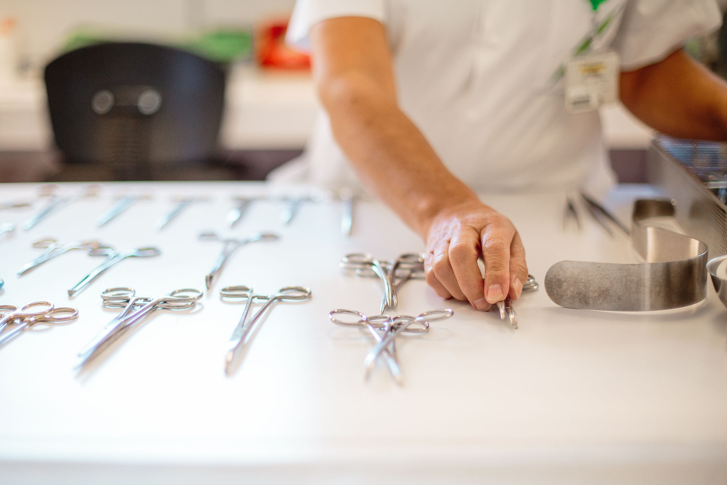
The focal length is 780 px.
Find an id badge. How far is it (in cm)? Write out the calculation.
Pixel: (591, 81)
Opposite edges: (568, 112), (613, 52)
Size in pixels = √((613 − 568)² + (112 − 52)²) = 75 px
Actual size ≈ 10.5 cm
Depth = focal length × actual size ÷ size in pixels = 780 × 10.5 ÷ 75 = 109.2 cm
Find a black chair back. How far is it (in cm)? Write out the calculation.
Pixel: (135, 107)
Opposite edges: (48, 101), (221, 113)
Size in pixels = √((221 − 48)² + (113 − 101)²) = 173 px
Actual size ≈ 38.2 cm
Depth = focal length × actual size ÷ size in pixels = 780 × 38.2 ÷ 173 = 172.2 cm
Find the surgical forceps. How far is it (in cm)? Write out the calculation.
Pixel: (132, 314)
Opposite edges: (78, 352), (196, 289)
Size in pixels = √((196 − 78)² + (352 − 289)²) = 134 px
Actual size ≈ 13.4 cm
Depth = focal length × actual size ÷ size in pixels = 780 × 13.4 ÷ 134 = 78.0 cm
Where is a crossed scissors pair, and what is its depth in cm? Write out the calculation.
Pixel: (387, 333)
Opposite edges: (332, 321), (453, 314)
Size in pixels = √((453 − 332)² + (321 − 314)²) = 121 px
Actual size ≈ 11.6 cm
Depth = focal length × actual size ÷ size in pixels = 780 × 11.6 ÷ 121 = 74.8 cm
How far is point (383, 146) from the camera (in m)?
0.933
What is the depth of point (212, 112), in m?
1.738
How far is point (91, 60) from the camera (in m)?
1.672
